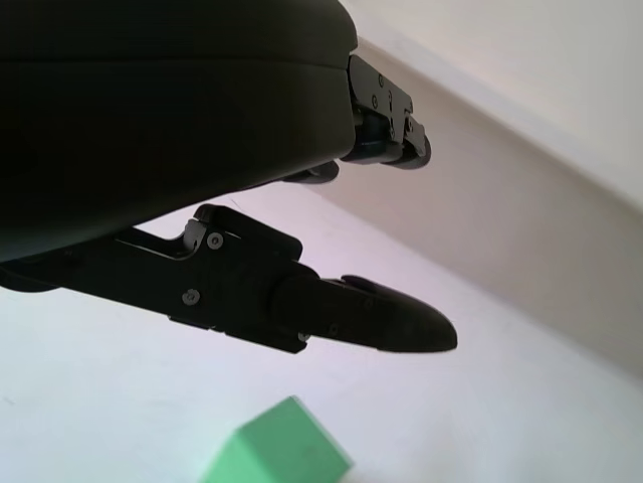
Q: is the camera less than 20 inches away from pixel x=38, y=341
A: Yes.
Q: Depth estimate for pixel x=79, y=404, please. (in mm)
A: Approximately 216 millimetres.
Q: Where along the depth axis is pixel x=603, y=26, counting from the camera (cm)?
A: Approximately 29 centimetres.
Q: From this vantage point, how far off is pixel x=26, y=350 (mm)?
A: Approximately 219 millimetres.
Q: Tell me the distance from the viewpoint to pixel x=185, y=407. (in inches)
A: Approximately 9 inches.
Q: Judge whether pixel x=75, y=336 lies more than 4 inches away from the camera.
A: Yes.
